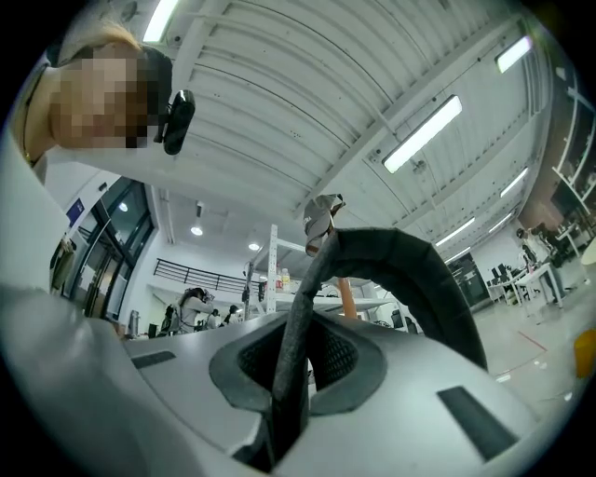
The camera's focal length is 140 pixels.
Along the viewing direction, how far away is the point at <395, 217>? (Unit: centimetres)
The camera is 248.1 cm from the point at <395, 217>.

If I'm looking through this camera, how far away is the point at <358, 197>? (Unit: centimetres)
It's roughly 206.6 cm from the lens.

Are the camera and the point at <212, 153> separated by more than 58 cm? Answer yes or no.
yes

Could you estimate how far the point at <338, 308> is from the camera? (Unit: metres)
That's 1.511 m.

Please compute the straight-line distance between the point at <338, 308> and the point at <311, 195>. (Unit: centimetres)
Roughly 150.3 cm.

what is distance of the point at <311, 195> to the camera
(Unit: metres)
The camera is 1.893 m from the point at <311, 195>.

